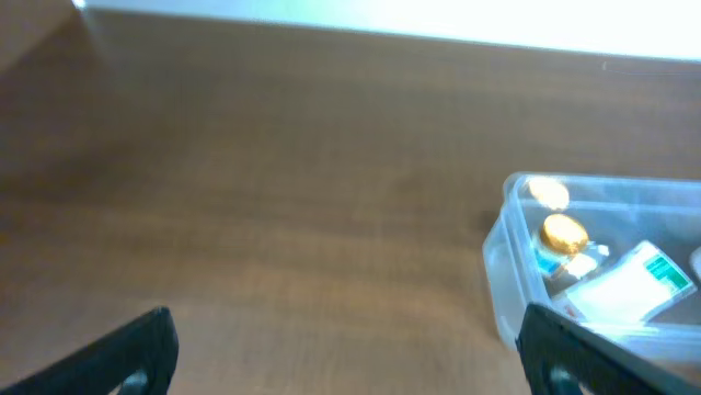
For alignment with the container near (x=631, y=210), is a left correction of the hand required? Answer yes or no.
no
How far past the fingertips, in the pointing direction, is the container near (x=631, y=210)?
22.4 centimeters
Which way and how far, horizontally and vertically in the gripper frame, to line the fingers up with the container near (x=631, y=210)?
26.4 centimeters right, 8.4 centimeters down
